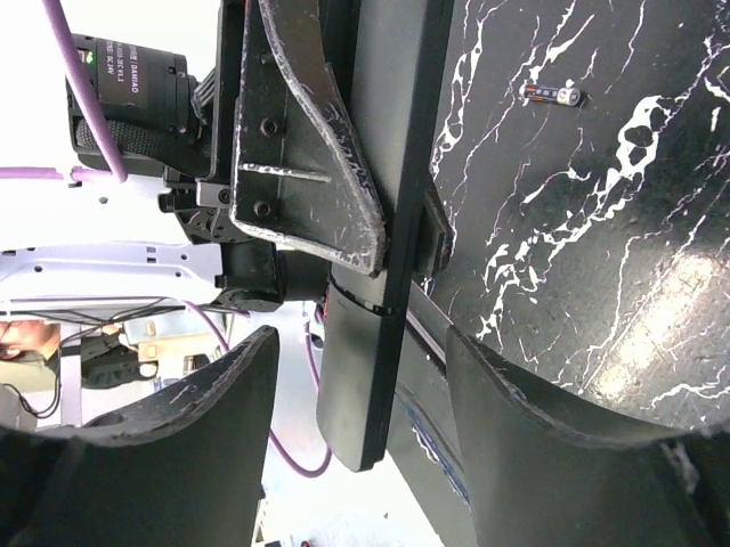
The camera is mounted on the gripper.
the surface at (347, 179) range from camera (cm):
12
the surface at (446, 203) minus the surface at (381, 260) depth (cm):
27
straight-line distance the surface at (446, 203) to the surface at (554, 448) (cm):
34
the surface at (357, 313) observed depth (cm):
14
3D dist the surface at (532, 210) to the surface at (347, 179) (cm):
22
